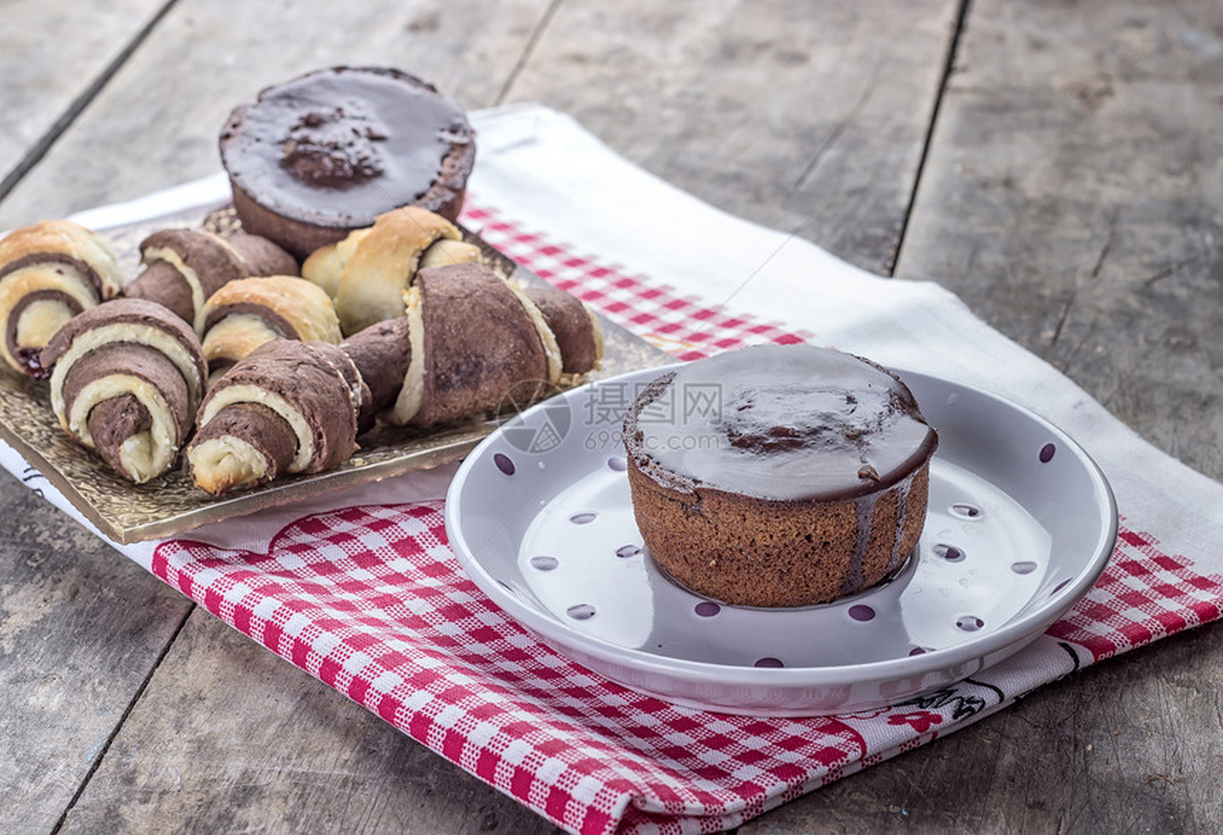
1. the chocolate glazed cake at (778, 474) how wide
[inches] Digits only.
3.2
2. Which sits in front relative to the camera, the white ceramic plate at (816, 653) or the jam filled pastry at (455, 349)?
white ceramic plate
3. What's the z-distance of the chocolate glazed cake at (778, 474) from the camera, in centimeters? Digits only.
54.7
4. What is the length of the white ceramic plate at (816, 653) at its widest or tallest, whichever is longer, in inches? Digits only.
7.1
